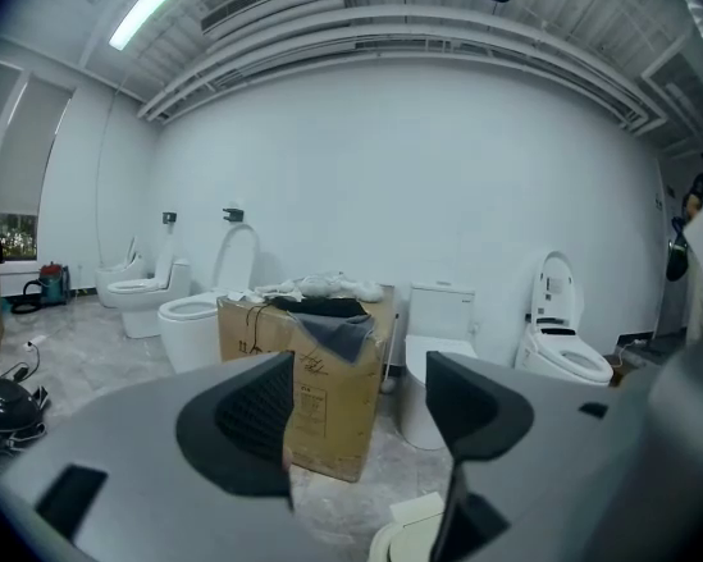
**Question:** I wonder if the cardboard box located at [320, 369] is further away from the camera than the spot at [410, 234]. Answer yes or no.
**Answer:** no

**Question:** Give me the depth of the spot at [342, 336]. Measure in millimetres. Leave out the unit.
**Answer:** 482

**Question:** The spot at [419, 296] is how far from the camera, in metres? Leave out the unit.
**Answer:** 1.00

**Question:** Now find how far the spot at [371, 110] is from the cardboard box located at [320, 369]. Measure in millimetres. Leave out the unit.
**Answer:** 1609

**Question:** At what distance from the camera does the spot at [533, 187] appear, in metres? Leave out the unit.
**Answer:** 0.93

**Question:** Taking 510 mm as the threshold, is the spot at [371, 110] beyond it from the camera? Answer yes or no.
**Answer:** yes

